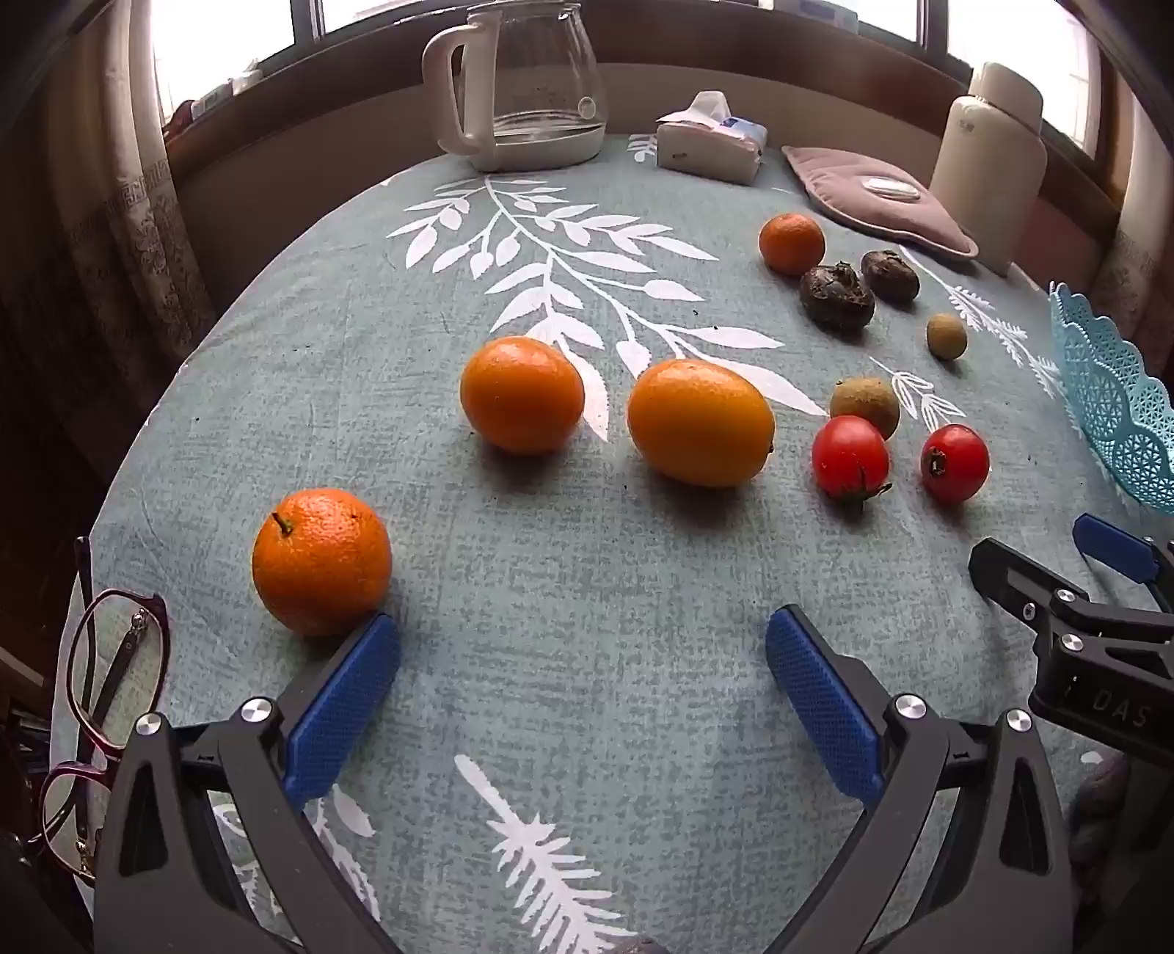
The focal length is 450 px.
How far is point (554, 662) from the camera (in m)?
0.106
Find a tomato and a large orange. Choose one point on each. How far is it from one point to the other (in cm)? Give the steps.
Tomato: pixel (955, 461), depth ≈ 11.9 cm
Large orange: pixel (519, 389), depth ≈ 12.6 cm
Difference across the image ≈ 15.1 cm
Depth difference = 12.6 - 11.9 = 0.7 cm
Distance = √(difference across the image² + depth difference²) = √(15.1² + 0.7²) = 15.1 cm
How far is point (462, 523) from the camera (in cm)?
12.9
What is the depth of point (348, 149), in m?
0.478
